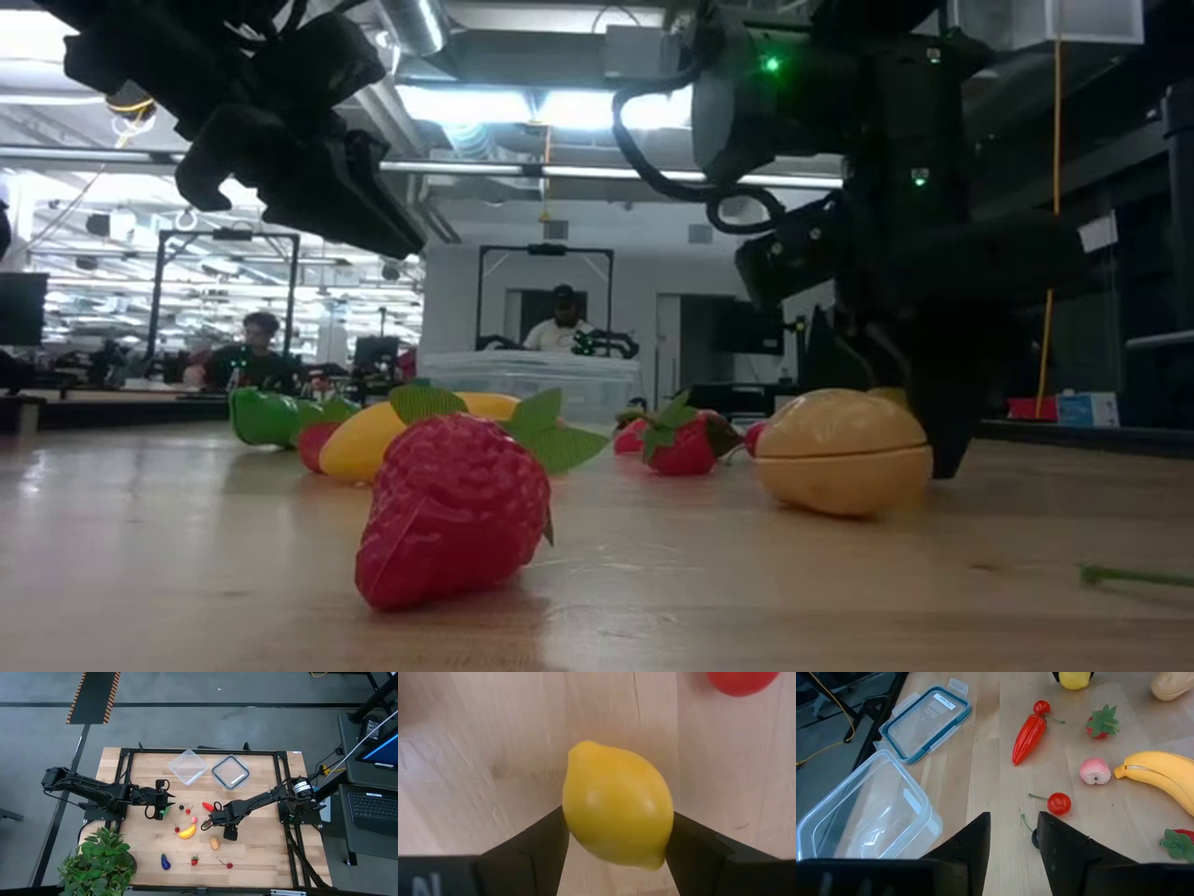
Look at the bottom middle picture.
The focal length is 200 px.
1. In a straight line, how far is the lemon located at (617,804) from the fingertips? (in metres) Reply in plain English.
The lemon located at (617,804) is located 0.034 m from the end effector's fingertips.
